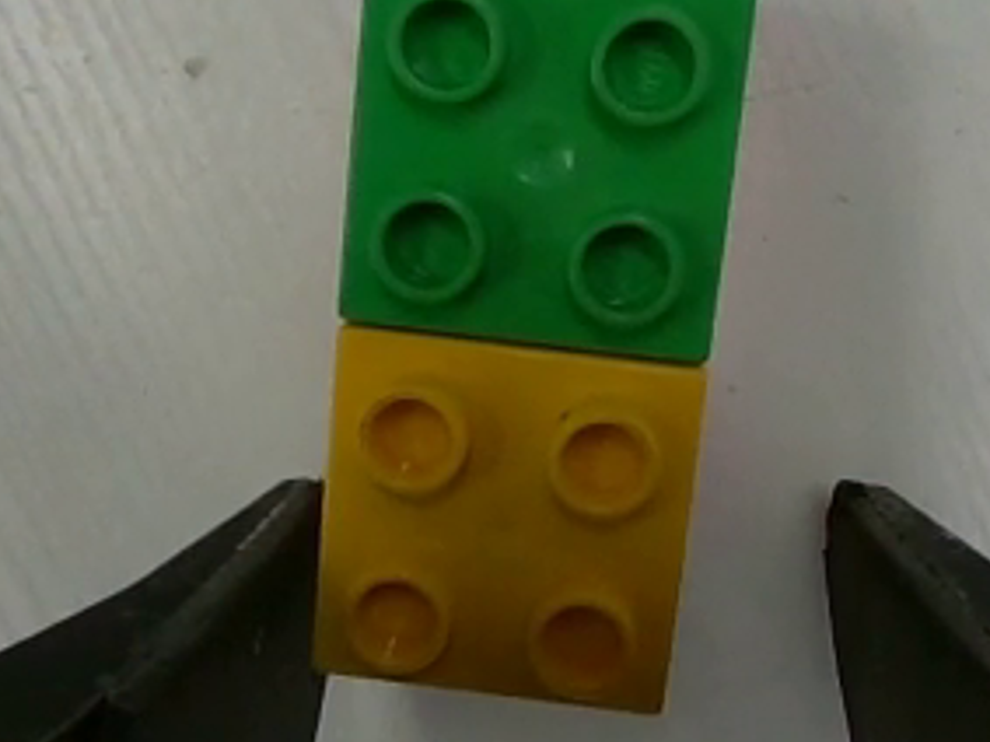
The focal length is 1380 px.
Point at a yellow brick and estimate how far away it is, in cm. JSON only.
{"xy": [505, 502], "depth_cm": 11.8}
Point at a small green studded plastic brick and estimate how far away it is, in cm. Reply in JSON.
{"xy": [543, 99], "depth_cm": 11.1}
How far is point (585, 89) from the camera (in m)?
0.111
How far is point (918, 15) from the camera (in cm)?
14.4
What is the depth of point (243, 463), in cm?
15.8
